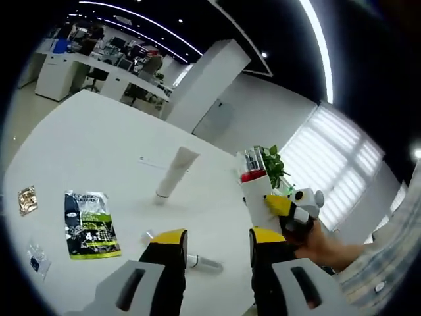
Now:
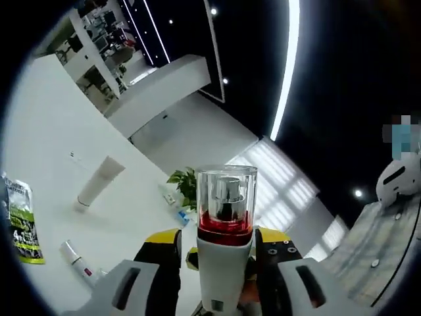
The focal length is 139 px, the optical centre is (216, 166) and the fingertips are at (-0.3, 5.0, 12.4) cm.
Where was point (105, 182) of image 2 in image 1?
[182, 171]
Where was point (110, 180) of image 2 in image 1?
[186, 168]
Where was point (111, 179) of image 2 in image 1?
[187, 167]
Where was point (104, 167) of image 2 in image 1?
[178, 158]
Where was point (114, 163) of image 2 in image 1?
[188, 152]
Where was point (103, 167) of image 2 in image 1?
[178, 159]
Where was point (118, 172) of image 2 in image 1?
[193, 159]
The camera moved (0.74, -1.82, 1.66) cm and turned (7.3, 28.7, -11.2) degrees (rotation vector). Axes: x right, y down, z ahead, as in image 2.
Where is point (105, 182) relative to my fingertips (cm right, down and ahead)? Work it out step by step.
In image 1: (182, 171)
Lens distortion: too large to triangulate
Depth by eye ~ 23.3 cm
Right of the camera ~ -24.5 cm
Down from the camera ~ 3.6 cm
From the fingertips = (right, down, depth) - fingertips = (-24.5, 3.6, 23.3) - (-0.3, 5.0, 12.4) = (-24.2, -1.4, 10.9) cm
Between the fingers? no
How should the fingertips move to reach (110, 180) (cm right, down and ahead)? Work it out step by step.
In image 1: (186, 168)
Lens distortion: too large to triangulate
Depth by eye ~ 24.3 cm
Right of the camera ~ -23.6 cm
Down from the camera ~ 3.0 cm
From the fingertips = (right, down, depth) - fingertips = (-23.6, 3.0, 24.3) - (-0.3, 5.0, 12.4) = (-23.3, -2.0, 11.9) cm
Between the fingers? no
